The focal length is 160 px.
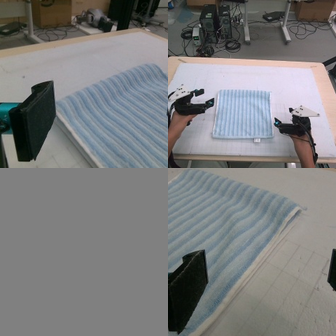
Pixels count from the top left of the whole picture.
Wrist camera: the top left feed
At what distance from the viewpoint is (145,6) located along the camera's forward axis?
3.311m

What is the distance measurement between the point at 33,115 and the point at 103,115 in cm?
18.5

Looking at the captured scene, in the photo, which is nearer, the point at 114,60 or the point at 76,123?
the point at 76,123

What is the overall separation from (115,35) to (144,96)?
1.240 ft

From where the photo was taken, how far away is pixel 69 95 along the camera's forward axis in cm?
27.2

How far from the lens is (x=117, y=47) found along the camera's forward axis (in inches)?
18.60

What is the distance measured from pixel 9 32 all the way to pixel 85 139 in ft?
6.830

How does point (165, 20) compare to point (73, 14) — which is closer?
point (73, 14)

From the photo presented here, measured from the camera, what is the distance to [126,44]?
1.641 ft

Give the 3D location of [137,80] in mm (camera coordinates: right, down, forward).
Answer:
(116, -8, 330)

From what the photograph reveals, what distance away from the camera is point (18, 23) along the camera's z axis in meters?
2.124

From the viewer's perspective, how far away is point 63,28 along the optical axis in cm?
237.4

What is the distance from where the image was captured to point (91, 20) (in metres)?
2.412

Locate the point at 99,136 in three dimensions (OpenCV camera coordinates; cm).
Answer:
(2.1, 7.2, 21.6)

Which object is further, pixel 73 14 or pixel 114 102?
pixel 73 14

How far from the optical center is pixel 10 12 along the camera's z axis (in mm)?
1677

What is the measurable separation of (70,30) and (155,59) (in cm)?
206.6
